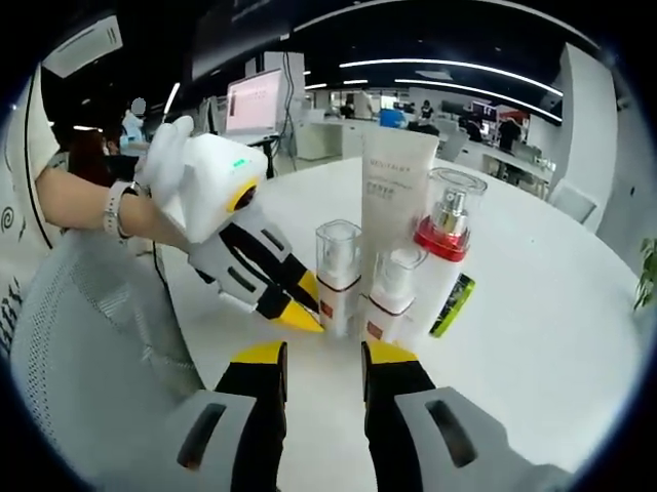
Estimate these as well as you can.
- Say the depth of pixel x=296, y=362.
- Depth: 18.7 cm.
- Say the depth of pixel x=226, y=208.
- Depth: 12.2 cm.
- Say the depth of pixel x=471, y=286.
- Depth: 24.8 cm.
